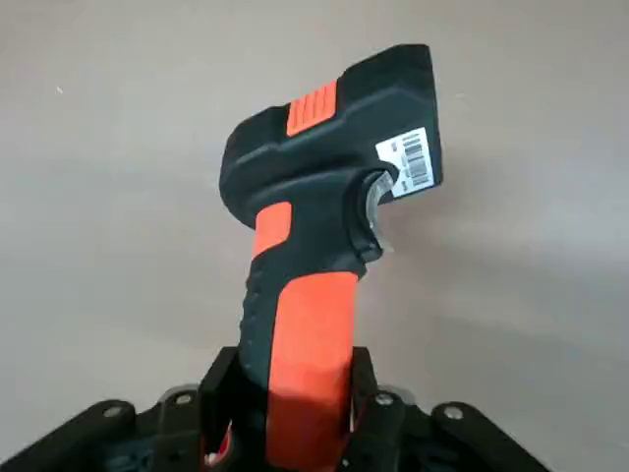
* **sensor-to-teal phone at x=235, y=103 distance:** not in the image
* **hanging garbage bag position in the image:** no hanging garbage bag in this image
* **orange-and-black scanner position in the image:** x=312, y=324
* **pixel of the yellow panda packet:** not in the image
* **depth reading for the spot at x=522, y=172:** 11 inches
